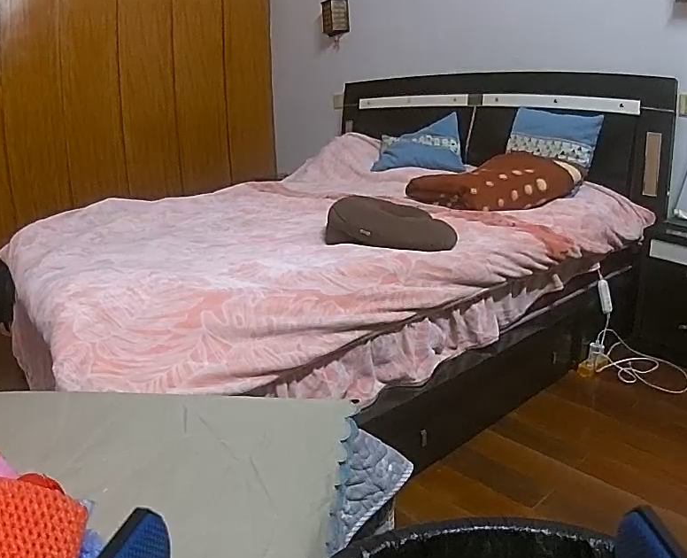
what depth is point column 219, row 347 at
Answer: 35.2 inches
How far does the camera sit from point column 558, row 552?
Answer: 14.3 inches
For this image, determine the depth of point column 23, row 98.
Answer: 105.4 inches
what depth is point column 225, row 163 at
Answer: 144.9 inches
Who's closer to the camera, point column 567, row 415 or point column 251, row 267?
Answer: point column 251, row 267
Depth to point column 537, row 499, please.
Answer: 43.1 inches
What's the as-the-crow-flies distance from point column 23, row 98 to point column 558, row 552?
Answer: 132.7 inches
